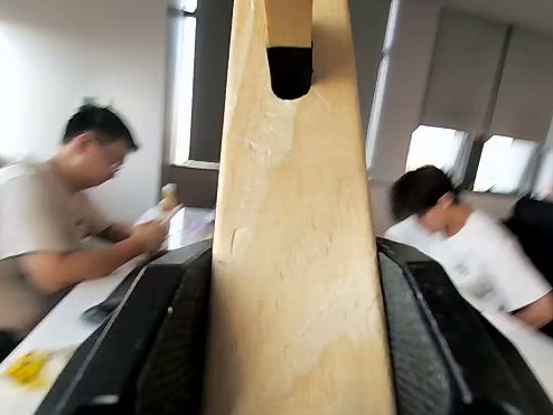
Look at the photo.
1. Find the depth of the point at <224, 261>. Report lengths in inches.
3.2 inches.
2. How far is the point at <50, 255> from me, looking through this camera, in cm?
84.6 centimeters.
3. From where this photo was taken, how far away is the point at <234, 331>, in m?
0.074 meters.
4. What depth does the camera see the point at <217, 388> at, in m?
0.069 meters.
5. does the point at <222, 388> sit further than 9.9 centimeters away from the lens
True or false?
False.
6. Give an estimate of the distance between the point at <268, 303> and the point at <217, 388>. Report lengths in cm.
2.0 centimeters.
